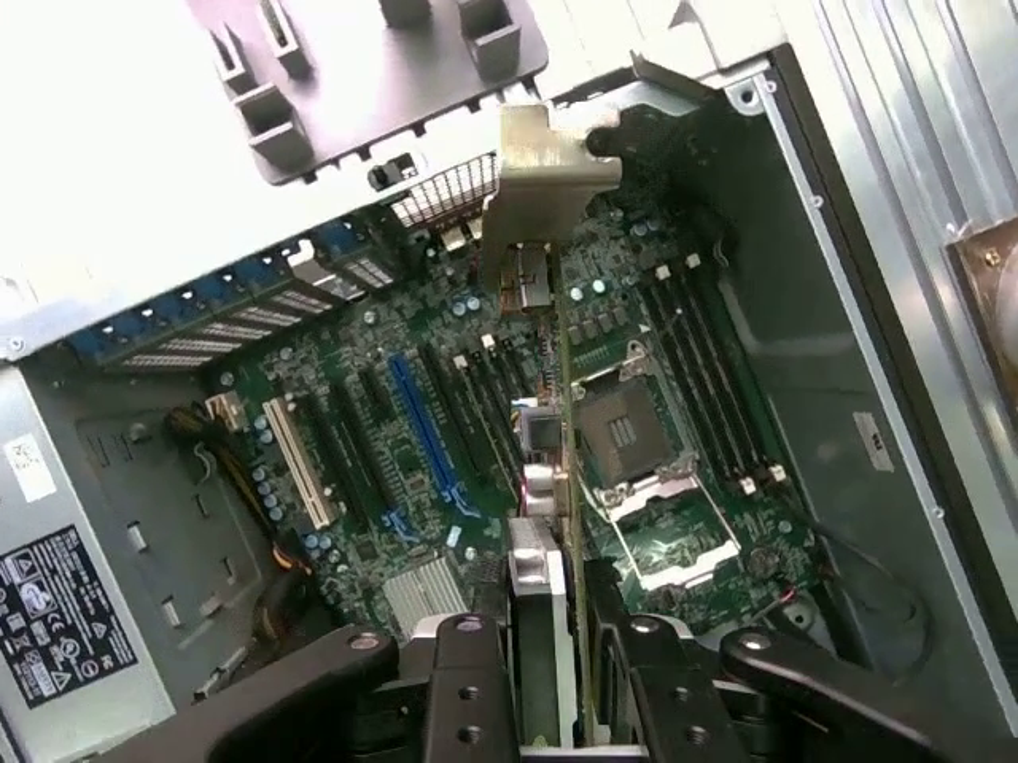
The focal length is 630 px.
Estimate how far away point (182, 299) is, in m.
0.283
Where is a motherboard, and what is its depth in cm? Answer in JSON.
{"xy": [379, 414], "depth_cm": 40.2}
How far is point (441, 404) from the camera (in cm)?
39.2
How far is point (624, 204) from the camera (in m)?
0.399
